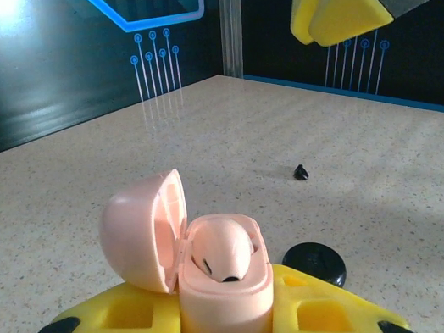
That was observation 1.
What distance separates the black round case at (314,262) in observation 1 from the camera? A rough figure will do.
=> Somewhere near 10 inches.
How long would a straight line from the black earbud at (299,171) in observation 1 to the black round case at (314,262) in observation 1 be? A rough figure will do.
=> It comes to 6 inches.
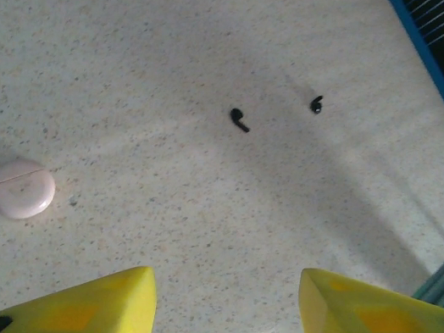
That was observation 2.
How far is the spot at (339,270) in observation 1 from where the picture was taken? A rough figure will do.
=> That's 10 inches.
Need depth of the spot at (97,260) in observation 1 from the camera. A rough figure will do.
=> 12 inches.
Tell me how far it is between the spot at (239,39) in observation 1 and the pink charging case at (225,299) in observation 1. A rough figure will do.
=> It's about 33 inches.
